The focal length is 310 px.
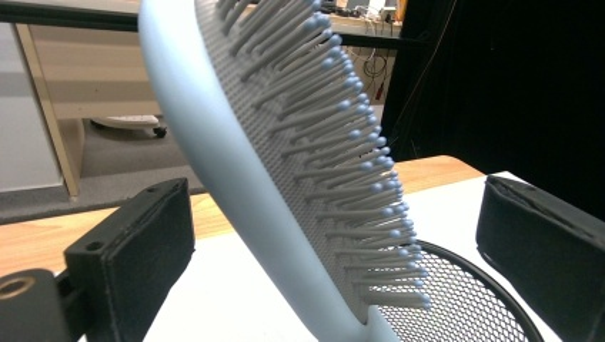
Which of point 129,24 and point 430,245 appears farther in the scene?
point 129,24

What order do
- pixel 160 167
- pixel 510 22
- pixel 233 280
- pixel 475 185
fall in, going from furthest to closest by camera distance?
pixel 160 167 > pixel 510 22 > pixel 475 185 > pixel 233 280

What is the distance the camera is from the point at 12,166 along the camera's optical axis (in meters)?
1.050

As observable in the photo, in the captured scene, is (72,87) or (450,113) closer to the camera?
(72,87)

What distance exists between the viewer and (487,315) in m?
0.145

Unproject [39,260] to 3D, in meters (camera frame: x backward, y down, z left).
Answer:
(-0.256, 0.074, 0.220)

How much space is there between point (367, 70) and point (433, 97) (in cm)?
37.4

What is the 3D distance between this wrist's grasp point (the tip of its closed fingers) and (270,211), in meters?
0.053

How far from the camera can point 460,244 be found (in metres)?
0.321

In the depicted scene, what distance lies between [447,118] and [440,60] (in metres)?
0.274

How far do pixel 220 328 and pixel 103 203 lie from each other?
1.229m

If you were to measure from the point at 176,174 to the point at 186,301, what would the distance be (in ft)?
4.289

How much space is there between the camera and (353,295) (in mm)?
76

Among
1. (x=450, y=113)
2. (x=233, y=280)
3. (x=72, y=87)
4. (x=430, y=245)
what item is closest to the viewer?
(x=430, y=245)

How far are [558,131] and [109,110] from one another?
158.2 centimetres

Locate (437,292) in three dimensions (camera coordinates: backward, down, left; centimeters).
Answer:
(-15.9, 6.3, -6.9)

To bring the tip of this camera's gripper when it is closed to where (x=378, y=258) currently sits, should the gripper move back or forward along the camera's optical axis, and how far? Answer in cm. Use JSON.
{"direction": "back", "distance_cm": 4.5}

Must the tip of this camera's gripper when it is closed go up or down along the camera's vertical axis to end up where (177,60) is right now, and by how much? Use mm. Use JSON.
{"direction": "up", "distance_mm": 27}

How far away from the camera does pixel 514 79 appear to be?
1.136 metres

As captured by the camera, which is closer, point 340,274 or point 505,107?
point 340,274

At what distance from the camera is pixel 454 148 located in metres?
1.396

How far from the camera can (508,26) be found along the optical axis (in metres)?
1.129

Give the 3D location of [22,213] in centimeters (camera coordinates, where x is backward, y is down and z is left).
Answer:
(-109.2, 14.9, 99.8)

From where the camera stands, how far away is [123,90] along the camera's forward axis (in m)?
1.120

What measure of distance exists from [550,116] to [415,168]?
0.887 meters

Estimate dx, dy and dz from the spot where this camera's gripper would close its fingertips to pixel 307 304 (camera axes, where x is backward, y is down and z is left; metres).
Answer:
(0.038, 0.025, 0.008)

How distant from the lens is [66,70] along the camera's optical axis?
1.007 m
